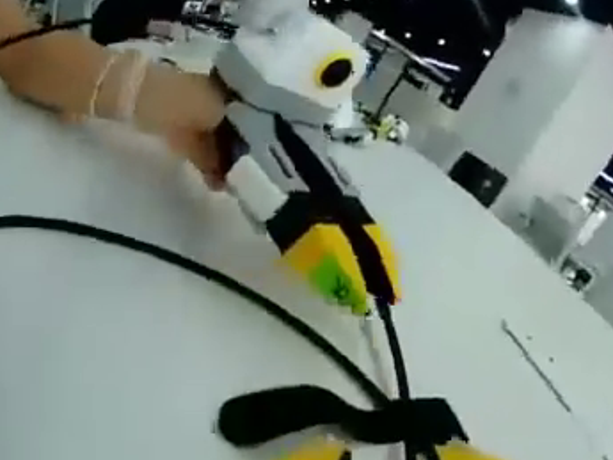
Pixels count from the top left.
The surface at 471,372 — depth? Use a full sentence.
The camera sees the surface at 471,372 at a depth of 9.4 inches.

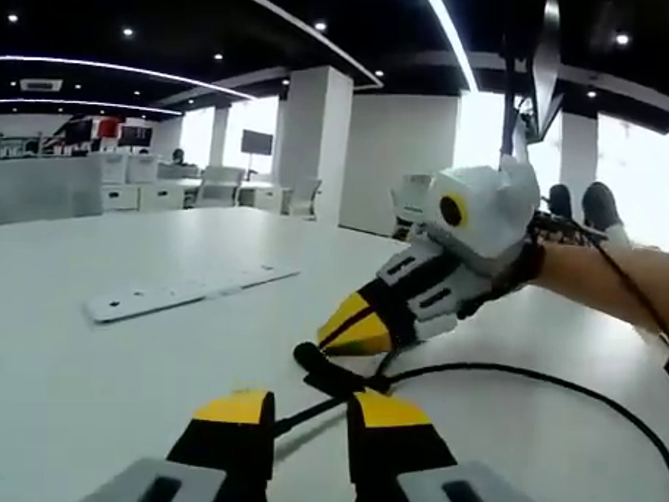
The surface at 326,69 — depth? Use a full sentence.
The camera sees the surface at 326,69 at a depth of 152.4 inches.

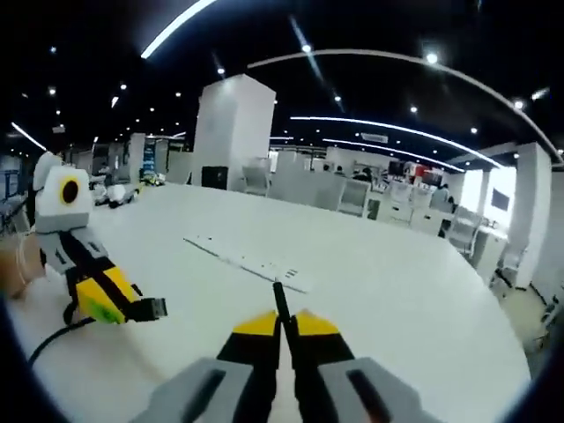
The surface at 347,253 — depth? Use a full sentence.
The camera sees the surface at 347,253 at a depth of 13.1 inches.

